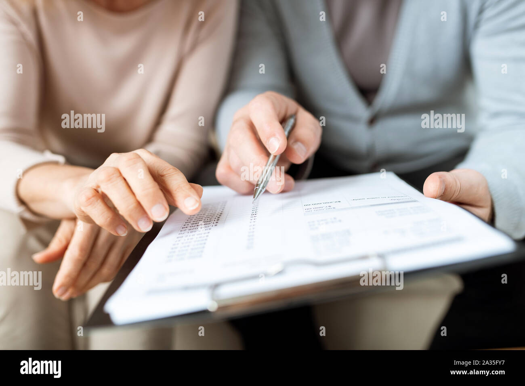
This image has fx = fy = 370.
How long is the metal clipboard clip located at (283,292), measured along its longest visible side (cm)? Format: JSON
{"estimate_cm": 9.2}
